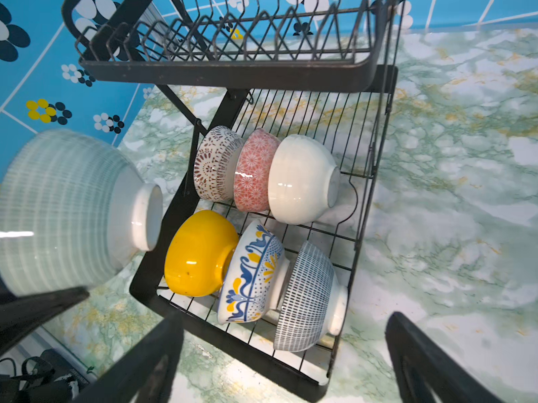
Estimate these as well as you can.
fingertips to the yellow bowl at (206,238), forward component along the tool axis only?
168 mm
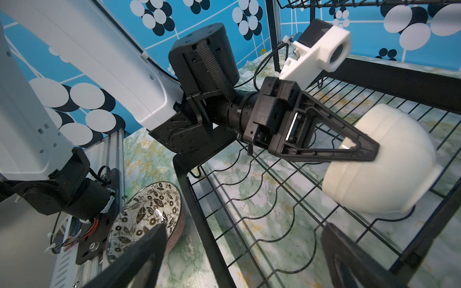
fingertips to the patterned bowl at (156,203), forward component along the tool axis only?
152 mm
